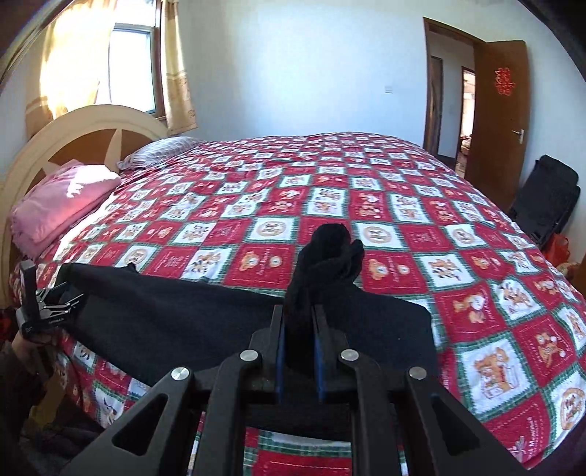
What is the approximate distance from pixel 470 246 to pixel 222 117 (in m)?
2.508

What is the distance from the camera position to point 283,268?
32.4 centimetres

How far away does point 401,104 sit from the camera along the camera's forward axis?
1752 millimetres

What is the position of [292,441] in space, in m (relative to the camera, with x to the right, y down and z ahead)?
(-0.002, 0.170, 0.150)

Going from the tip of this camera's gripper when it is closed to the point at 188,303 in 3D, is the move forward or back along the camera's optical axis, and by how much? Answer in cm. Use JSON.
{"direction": "forward", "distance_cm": 12.5}

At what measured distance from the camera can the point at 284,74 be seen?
173.0cm

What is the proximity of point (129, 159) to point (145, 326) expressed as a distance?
4.631ft

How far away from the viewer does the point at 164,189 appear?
66.8cm

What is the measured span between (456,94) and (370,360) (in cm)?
469.4

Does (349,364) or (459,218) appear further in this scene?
(459,218)

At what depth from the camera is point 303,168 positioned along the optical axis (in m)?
0.680

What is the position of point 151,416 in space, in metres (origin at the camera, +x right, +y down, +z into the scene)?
(-0.045, 0.051, 0.045)

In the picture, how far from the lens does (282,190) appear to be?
561 millimetres

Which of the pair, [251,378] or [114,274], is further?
[114,274]

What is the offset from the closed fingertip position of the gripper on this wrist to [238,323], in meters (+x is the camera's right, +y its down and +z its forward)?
(-0.063, 0.041, 0.105)

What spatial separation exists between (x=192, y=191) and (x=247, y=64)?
6.659ft

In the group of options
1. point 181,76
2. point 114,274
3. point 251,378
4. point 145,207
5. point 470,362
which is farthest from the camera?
point 181,76

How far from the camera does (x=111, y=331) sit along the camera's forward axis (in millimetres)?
219

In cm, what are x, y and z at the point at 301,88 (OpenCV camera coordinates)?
(7.2, -162.7, 180.9)

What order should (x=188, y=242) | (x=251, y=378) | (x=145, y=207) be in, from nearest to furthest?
(x=251, y=378)
(x=188, y=242)
(x=145, y=207)

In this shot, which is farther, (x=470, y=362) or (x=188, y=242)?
(x=188, y=242)

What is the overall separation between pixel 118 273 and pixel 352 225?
42.8 centimetres

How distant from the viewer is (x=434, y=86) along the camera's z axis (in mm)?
2467

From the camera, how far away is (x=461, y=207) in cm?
46.7

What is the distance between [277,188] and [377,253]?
13.40 inches

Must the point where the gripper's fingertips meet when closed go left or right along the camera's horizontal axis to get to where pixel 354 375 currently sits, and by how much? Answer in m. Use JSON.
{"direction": "right", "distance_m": 0.019}

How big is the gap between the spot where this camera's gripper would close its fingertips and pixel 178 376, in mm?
79
